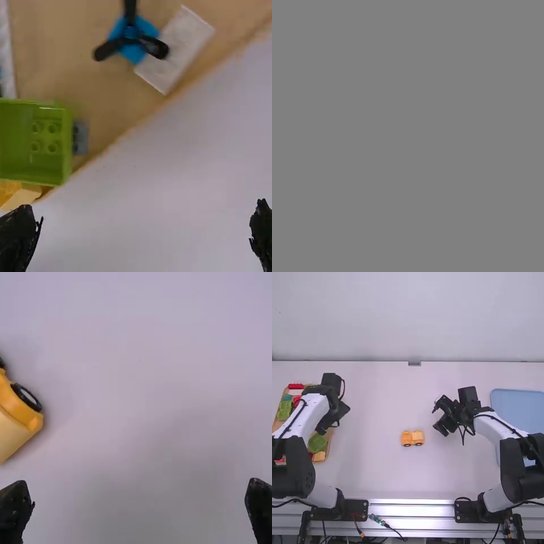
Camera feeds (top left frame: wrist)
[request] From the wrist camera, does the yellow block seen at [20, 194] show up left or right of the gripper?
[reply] left
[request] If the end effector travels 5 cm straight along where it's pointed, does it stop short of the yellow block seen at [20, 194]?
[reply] yes
